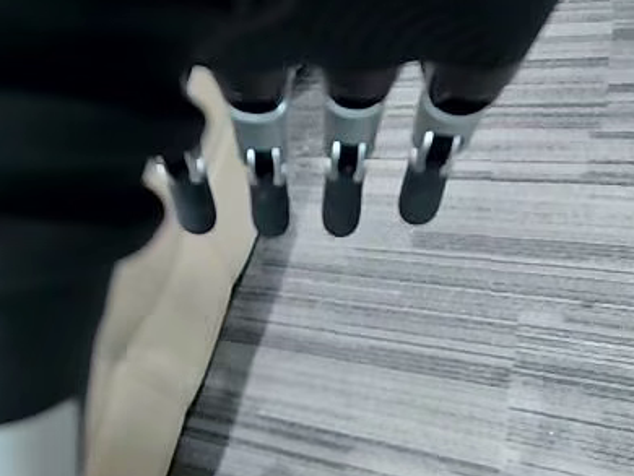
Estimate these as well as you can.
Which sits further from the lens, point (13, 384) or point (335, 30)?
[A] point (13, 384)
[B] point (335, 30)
[B]

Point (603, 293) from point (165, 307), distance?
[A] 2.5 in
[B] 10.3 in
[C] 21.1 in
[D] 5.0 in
[C]

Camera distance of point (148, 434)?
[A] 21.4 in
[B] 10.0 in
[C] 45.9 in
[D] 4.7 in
[A]

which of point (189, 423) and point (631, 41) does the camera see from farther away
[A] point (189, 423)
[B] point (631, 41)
[B]

